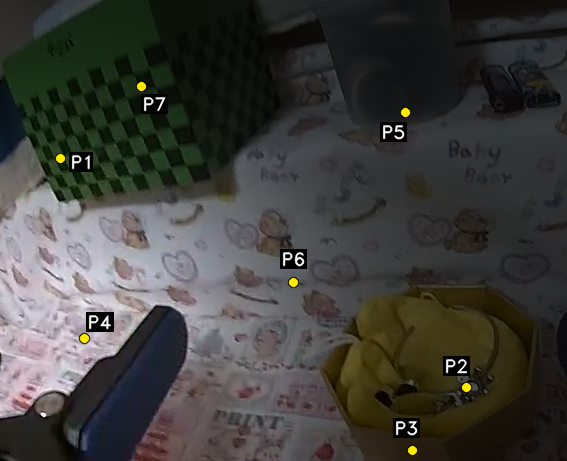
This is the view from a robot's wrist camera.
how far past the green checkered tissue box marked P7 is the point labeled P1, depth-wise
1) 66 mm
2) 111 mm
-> 1)
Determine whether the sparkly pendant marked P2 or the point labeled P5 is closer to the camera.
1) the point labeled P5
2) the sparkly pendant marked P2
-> 2)
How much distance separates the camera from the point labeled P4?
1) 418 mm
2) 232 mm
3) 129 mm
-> 1)
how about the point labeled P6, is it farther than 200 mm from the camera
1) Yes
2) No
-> 1)
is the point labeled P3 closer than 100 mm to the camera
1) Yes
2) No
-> 2)
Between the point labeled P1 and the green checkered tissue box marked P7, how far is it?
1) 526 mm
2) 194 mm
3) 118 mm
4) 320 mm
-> 3)
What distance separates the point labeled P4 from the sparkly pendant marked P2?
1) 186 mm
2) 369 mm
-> 2)
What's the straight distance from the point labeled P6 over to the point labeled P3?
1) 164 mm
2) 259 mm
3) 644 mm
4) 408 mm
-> 1)
